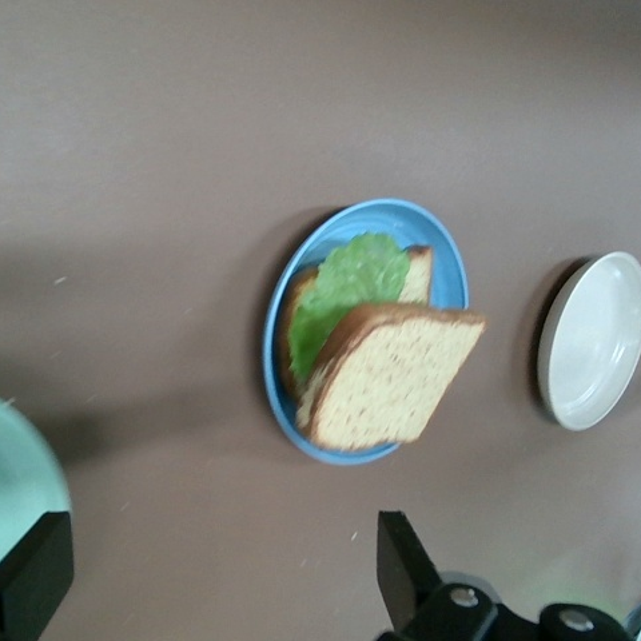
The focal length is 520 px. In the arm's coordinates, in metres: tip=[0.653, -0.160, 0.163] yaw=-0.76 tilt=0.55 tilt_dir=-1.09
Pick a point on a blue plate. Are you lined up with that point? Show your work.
Blue plate: at (379, 211)
Going straight down, the gripper lands at: (97, 370)
Error right in the image ≈ 0.214 m
Error up in the image ≈ 0.084 m
Image right, in the arm's axes = (cos(yaw), sin(yaw)) = (cos(-0.76), sin(-0.76)) = (0.725, -0.689)
Image up, in the arm's axes = (-sin(yaw), cos(yaw)) = (0.689, 0.725)
Move = error right × image right + error up × image up = 0.214 × (0.725, -0.689) + 0.084 × (0.689, 0.725) = (0.213, -0.087) m
Goal = tip + move = (0.653, -0.160) + (0.213, -0.087) = (0.866, -0.247) m
Length of the move = √(0.213² + (-0.087)²) = 0.230 m
Lined up (within 0.02 m)? 0.230 ≥ 0.02, so no
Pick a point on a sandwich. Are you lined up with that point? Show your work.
Sandwich: at (387, 378)
Going straight down, the gripper lands at: (97, 370)
Error right in the image ≈ 0.176 m
Error up in the image ≈ -0.022 m
Image right, in the arm's axes = (cos(yaw), sin(yaw)) = (cos(-0.76), sin(-0.76)) = (0.725, -0.689)
Image up, in the arm's axes = (-sin(yaw), cos(yaw)) = (0.689, 0.725)
Move = error right × image right + error up × image up = 0.176 × (0.725, -0.689) + (-0.022) × (0.689, 0.725) = (0.112, -0.137) m
Goal = tip + move = (0.653, -0.160) + (0.112, -0.137) = (0.765, -0.297) m
Length of the move = √(0.112² + (-0.137)²) = 0.177 m
Lined up (within 0.02 m)? 0.177 ≥ 0.02, so no
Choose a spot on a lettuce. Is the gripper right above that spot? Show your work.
Lettuce: at (346, 285)
Going straight down, the gripper lands at: (97, 370)
Error right in the image ≈ 0.164 m
Error up in the image ≈ 0.038 m
Image right, in the arm's axes = (cos(yaw), sin(yaw)) = (cos(-0.76), sin(-0.76)) = (0.725, -0.689)
Image up, in the arm's axes = (-sin(yaw), cos(yaw)) = (0.689, 0.725)
Move = error right × image right + error up × image up = 0.164 × (0.725, -0.689) + 0.038 × (0.689, 0.725) = (0.145, -0.085) m
Goal = tip + move = (0.653, -0.160) + (0.145, -0.085) = (0.798, -0.245) m
Length of the move = √(0.145² + (-0.085)²) = 0.168 m
Lined up (within 0.02 m)? 0.168 ≥ 0.02, so no
